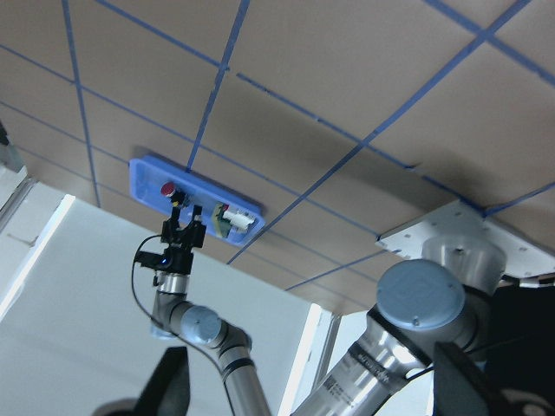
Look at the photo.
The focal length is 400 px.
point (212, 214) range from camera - 1.068 m
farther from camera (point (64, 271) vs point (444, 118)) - Point (64, 271)
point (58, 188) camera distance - 1.339 m
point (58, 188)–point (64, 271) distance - 1.168 m
